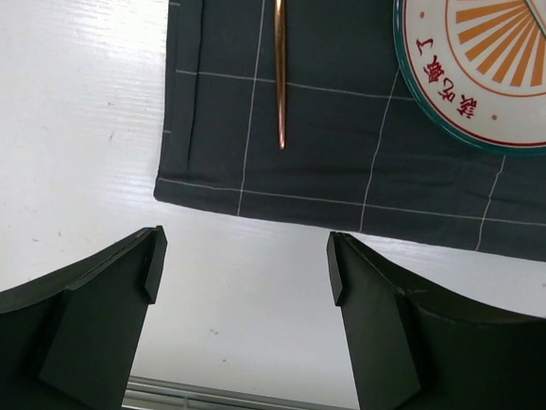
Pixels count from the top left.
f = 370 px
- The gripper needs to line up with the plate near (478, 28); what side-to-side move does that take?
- 14.9 cm to the right
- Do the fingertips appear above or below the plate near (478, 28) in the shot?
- below
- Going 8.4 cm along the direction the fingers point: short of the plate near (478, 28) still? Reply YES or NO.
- YES
